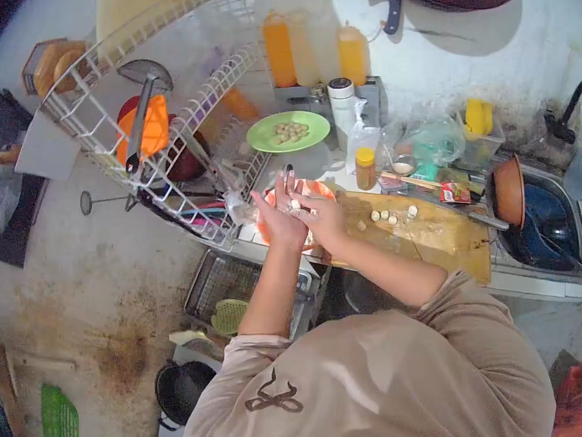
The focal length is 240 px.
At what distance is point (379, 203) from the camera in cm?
55.4

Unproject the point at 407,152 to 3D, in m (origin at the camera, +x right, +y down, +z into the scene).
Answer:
(0.315, -0.185, 0.591)

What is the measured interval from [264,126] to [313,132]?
0.459 feet

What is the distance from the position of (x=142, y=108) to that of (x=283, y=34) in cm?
38.8

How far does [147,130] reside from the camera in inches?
14.26

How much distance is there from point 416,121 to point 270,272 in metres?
0.507

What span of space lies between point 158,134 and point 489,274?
73.0 centimetres

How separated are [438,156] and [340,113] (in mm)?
273

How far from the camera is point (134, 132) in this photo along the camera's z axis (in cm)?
29.5

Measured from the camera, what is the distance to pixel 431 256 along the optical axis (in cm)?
45.5

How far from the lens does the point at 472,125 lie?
1.482ft

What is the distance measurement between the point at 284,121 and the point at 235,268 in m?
0.576

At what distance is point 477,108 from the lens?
0.416 m

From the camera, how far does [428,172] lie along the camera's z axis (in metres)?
0.568

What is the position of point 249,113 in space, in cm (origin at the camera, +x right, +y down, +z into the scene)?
(-14.7, -35.8, 76.4)

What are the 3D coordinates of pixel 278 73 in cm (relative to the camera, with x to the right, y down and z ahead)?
(-4.5, -40.9, 59.1)

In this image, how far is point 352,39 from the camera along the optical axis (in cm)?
44.9

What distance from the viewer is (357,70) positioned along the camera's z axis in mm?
524
